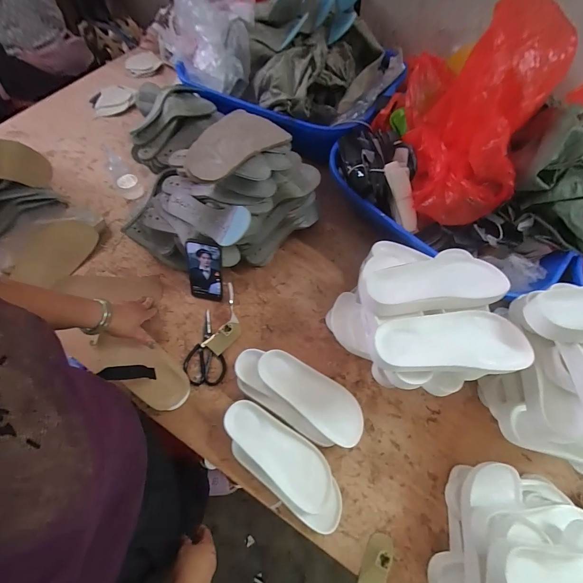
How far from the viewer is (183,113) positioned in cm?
78.2

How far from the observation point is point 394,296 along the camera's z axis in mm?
496

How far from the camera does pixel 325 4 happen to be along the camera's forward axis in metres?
0.88

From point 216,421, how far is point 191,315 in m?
0.25

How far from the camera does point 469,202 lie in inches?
24.62

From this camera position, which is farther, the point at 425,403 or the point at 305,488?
the point at 425,403

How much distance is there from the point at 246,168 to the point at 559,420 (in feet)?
2.15

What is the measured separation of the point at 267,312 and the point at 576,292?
573mm

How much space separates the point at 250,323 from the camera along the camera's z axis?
73.9 cm

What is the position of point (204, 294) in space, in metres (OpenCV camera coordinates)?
(-0.213, 0.006, 0.749)

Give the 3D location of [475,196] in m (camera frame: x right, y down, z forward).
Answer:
(0.371, -0.190, 0.615)

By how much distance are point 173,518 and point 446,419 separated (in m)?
0.57

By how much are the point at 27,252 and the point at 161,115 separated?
1.637 ft

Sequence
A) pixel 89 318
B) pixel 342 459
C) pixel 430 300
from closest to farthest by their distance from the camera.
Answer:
1. pixel 430 300
2. pixel 89 318
3. pixel 342 459

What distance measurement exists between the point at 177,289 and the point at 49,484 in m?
0.59

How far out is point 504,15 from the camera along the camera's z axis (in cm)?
51.1

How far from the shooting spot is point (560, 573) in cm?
40.9

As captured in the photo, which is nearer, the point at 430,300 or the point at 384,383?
the point at 430,300

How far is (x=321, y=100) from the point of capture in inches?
35.56

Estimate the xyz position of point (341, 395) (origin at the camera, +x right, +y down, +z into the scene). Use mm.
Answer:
(97, 201, 592)

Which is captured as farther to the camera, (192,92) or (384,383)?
(192,92)

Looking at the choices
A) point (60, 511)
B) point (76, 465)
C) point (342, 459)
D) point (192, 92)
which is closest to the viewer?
point (60, 511)

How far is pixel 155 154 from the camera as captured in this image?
2.529 ft
